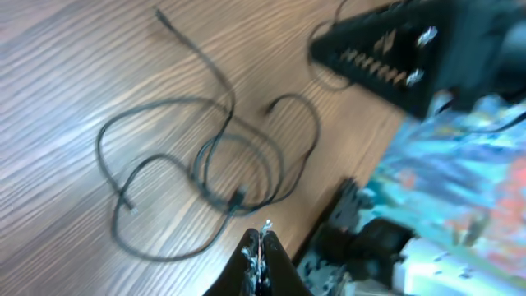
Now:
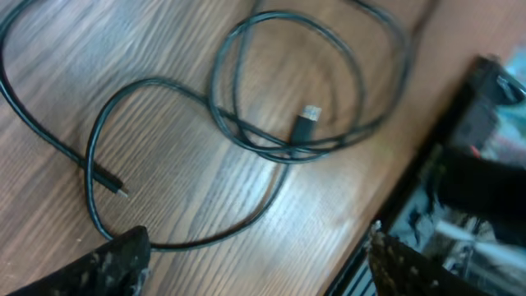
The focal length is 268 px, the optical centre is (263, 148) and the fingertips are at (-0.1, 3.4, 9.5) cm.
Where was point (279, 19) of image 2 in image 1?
[231, 140]
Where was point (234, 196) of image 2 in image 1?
[192, 232]
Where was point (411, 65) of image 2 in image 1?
[303, 174]
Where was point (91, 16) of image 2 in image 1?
[146, 123]
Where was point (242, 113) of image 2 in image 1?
[207, 181]
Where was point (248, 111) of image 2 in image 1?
[210, 181]
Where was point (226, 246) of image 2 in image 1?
[181, 267]
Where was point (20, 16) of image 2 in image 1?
[116, 120]
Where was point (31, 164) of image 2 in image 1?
[92, 186]
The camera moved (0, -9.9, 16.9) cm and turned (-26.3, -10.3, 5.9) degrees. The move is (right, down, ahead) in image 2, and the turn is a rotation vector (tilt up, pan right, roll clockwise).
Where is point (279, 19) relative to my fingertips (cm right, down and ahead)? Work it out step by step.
Match in image 1: (231, 140)
Lens distortion: small, but the parallax is too slight for a reliable depth
Depth by eye ≈ 20.9 cm
Right of the camera = (x - centre x) × depth / focal length = (279 - 263) × 20.9 / 268 = 1.2 cm
Down from the camera = (y - centre y) × depth / focal length = (19 - 148) × 20.9 / 268 = -10.1 cm
Offset = (right, down, depth) - fingertips = (1.2, -10.1, 20.9) - (-0.1, 3.4, 9.5) = (1.3, -13.5, 11.4) cm
Between the fingers? no
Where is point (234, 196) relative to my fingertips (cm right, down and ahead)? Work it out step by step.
Match in image 1: (192, 232)
Lens distortion: small
Corrected for the turn = (192, 232) rotated by (26.3, 10.3, -5.9) degrees = (246, 109)
Shift in y = 109 - 196 = -87 px
Pixels from centre = 109 - 148 = -39 px
Depth = (focal length × move down - pixels from centre × move ahead) / shift = (268 × (-9.9) - (-39) × 16.9) / (-87) = (-2653.2 - (-659.1)) / (-87) = -1994.1 / (-87) = 22.9 cm
Right of the camera = (x - centre x) × depth / focal length = (234 - 263) × 22.9 / 268 = -2.5 cm
Down from the camera = (y - centre y) × depth / focal length = (196 - 148) × 22.9 / 268 = 4.1 cm
Offset = (right, down, depth) - fingertips = (-2.5, 4.1, 22.9) - (-0.1, 3.4, 9.5) = (-2.4, 0.7, 13.4) cm
Between the fingers? no
